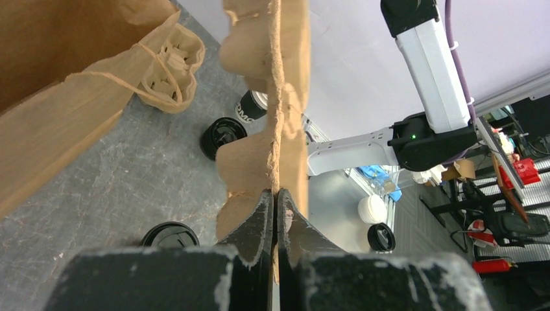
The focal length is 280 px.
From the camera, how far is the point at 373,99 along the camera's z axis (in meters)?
0.821

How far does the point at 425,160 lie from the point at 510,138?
3.270 metres

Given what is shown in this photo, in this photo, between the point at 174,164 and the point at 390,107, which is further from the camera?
the point at 390,107

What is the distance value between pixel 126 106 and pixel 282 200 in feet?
1.804

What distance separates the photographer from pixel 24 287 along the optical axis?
37.6 cm

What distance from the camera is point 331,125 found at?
0.934m

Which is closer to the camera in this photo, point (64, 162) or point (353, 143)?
point (64, 162)

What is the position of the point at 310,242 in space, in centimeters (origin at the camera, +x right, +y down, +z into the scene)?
(0.9, 2.4, 7.8)

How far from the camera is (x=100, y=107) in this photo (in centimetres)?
33.9

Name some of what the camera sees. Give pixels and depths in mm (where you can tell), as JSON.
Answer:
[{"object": "paper bag", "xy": [52, 78]}, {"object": "pulp carrier", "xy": [285, 97], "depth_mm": 160}]

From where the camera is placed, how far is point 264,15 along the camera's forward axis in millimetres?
159

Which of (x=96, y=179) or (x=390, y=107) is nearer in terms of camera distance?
(x=96, y=179)

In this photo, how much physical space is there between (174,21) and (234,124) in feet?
1.079

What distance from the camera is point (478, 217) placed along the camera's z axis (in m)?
3.313

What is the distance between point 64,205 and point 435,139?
595mm

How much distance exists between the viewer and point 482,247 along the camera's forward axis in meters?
3.445

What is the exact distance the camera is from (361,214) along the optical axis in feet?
3.048

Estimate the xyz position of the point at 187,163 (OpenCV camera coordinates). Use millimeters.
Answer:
(-198, 16, 601)
